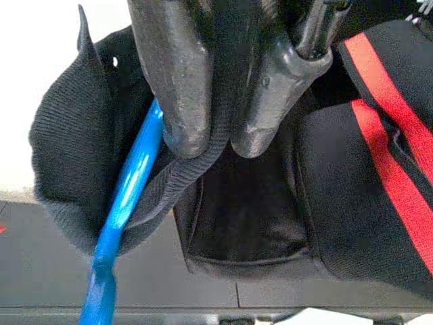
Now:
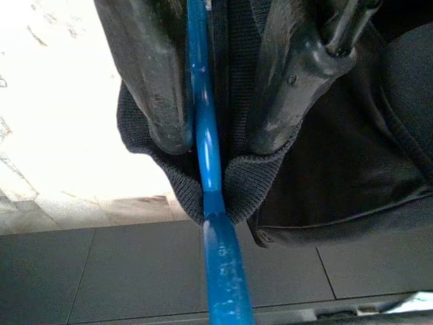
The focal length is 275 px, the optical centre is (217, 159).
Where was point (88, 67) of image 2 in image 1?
hidden
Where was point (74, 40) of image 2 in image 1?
hidden
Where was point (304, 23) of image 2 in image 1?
on the gripper
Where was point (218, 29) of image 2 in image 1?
moved
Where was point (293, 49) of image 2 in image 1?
on the gripper
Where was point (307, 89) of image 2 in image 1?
on the gripper
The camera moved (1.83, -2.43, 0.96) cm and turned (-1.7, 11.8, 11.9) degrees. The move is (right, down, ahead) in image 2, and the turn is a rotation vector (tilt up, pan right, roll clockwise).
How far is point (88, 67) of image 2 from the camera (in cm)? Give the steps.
Same point in image 1: hidden, so can't triangulate
Depth by eye ≈ 88.7 cm
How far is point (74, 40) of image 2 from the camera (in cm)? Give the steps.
Same point in image 1: hidden, so can't triangulate
Depth by eye ≈ 80.5 cm
